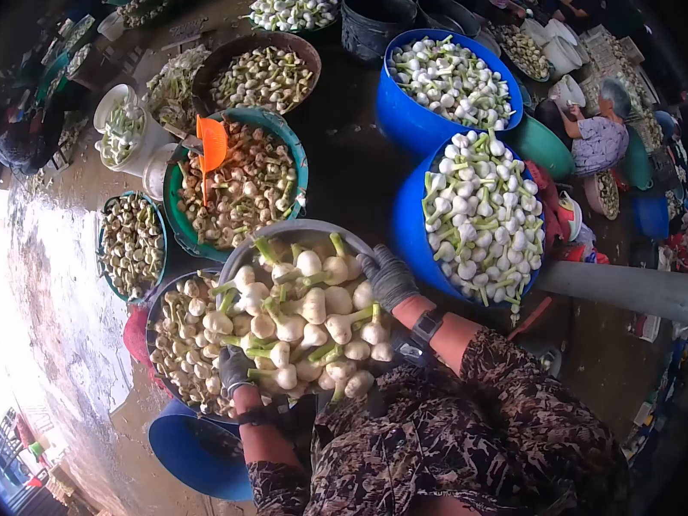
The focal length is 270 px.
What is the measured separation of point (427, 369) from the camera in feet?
1.866

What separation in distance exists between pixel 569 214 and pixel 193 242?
1.550 meters

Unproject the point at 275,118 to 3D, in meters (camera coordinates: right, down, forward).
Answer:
(-0.227, -0.476, 0.789)

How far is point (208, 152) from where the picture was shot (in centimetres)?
69.9

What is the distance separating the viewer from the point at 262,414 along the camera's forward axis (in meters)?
0.384

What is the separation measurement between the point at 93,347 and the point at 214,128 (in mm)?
1820

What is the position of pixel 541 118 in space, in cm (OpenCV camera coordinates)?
(110.7, -77.0, 100.0)

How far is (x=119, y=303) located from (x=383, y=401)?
158.6cm

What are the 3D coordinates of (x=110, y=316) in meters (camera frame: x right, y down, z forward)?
(-1.472, 0.365, 1.154)

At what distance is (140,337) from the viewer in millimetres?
960

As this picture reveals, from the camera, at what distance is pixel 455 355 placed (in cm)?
34.7

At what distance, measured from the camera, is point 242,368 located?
435 mm

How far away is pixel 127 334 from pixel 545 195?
6.859 feet

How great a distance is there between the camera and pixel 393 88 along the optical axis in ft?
2.647

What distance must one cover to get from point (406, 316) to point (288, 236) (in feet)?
0.855

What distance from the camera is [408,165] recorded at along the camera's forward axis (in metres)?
1.114

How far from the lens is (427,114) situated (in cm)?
79.2

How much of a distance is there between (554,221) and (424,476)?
107.8 centimetres
